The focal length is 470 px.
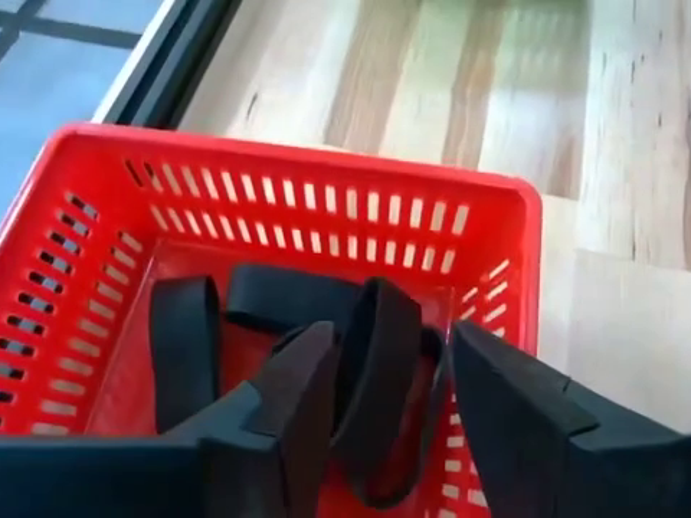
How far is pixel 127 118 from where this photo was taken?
20.5 centimetres

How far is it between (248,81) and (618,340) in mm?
199

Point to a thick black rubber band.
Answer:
(379, 377)

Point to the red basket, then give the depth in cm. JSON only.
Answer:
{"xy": [324, 161], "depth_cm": 13.8}

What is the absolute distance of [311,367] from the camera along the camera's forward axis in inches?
3.11

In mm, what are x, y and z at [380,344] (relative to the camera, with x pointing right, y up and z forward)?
(10, -25, 138)

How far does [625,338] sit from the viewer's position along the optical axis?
6.57 inches

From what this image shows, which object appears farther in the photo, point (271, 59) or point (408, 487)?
point (271, 59)

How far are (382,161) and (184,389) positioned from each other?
0.10m

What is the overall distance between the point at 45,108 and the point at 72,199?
1.57m

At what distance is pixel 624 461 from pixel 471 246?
108mm

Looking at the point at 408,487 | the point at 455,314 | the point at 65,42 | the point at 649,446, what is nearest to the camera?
the point at 649,446

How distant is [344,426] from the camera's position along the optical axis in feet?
0.43

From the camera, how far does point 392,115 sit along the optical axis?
8.52 inches

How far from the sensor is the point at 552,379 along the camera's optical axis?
7.4 cm

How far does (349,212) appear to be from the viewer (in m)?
0.16

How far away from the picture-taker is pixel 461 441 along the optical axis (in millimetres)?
138

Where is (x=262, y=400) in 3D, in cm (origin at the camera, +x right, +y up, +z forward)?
(-1.2, -2.0, 6.7)

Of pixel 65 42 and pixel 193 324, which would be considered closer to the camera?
pixel 193 324
